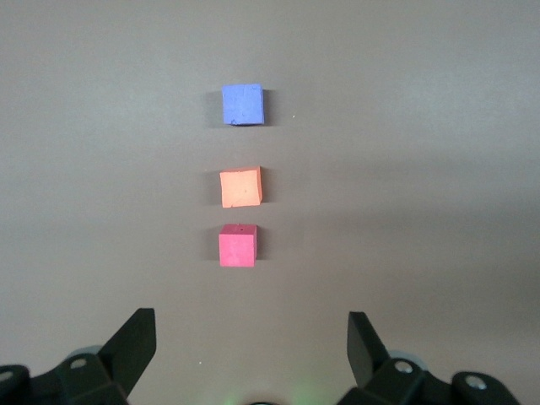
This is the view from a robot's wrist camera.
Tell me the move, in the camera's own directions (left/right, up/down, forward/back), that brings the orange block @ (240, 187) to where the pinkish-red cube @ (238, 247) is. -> 6 mm to the left, then 101 mm down, then 26 mm forward
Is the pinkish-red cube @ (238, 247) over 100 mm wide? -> no
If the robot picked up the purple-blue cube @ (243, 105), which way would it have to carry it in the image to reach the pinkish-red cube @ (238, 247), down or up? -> down
